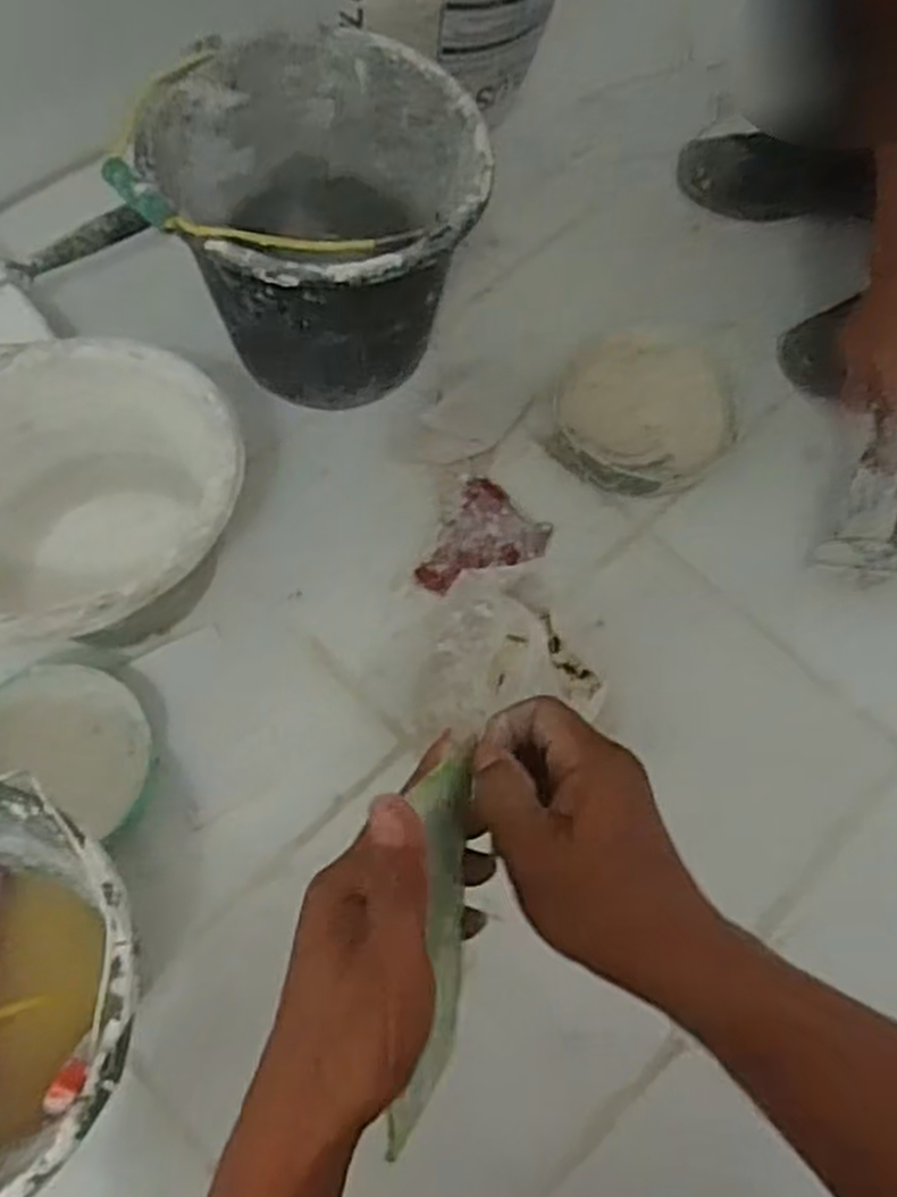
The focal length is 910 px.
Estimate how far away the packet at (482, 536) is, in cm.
84.7
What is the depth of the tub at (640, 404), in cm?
88.8
